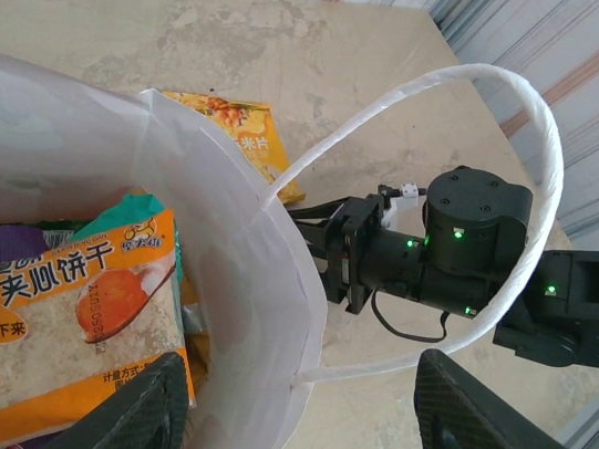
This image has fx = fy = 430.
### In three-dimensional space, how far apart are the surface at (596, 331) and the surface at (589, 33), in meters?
0.621 meters.

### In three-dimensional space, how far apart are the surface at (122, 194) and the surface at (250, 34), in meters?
0.408 meters.

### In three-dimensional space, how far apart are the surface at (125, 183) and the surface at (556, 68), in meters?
0.773 meters.

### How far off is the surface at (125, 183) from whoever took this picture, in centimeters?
24.8 centimeters.

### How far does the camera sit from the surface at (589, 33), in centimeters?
69.1 centimeters.

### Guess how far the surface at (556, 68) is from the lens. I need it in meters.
0.739 meters.

